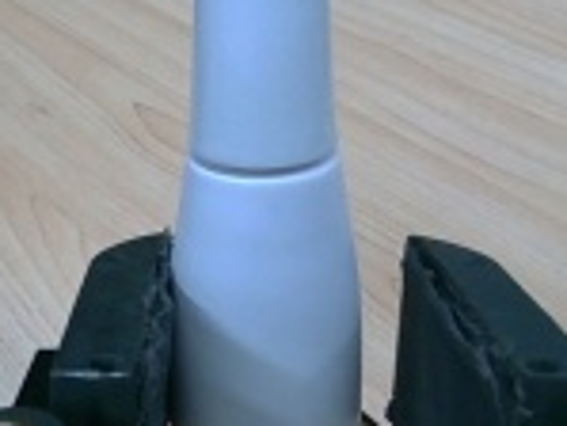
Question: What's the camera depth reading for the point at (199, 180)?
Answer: around 8.7cm

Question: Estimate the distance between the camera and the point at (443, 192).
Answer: around 27.6cm

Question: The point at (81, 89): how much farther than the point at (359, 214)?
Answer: around 4.9cm

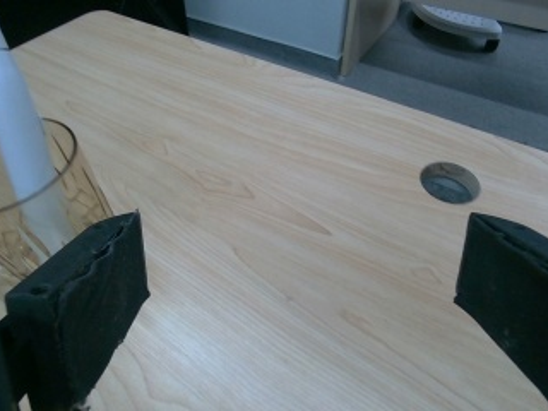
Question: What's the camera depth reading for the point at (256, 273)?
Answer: around 26.6cm

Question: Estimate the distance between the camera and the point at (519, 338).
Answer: around 7.6cm

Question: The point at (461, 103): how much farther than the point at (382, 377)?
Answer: around 110.4cm

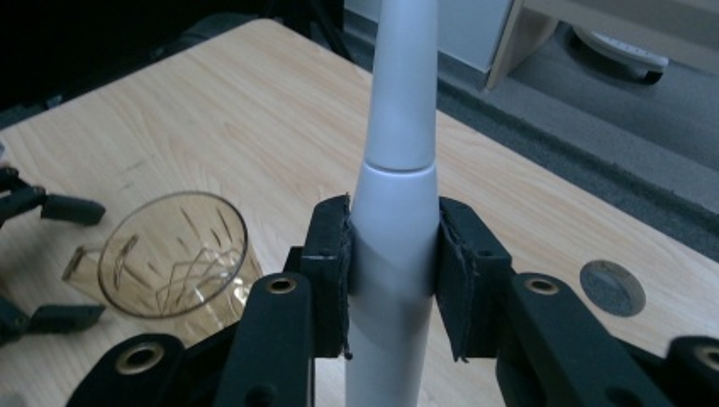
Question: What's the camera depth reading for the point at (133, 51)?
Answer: around 137.0cm

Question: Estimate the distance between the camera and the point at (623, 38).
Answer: around 103.0cm

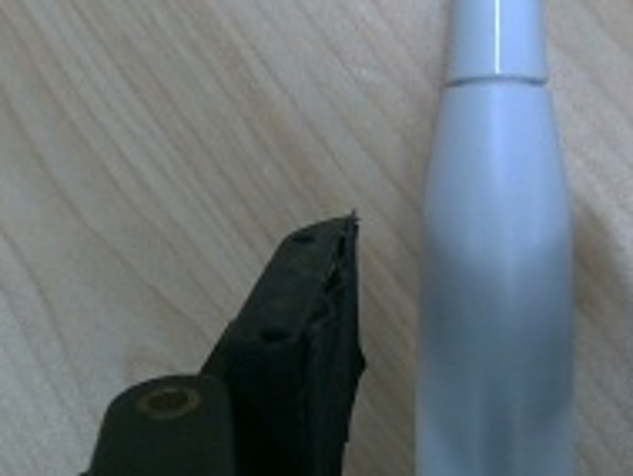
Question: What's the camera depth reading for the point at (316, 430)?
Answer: around 7.5cm

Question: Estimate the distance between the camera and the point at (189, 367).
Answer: around 13.2cm

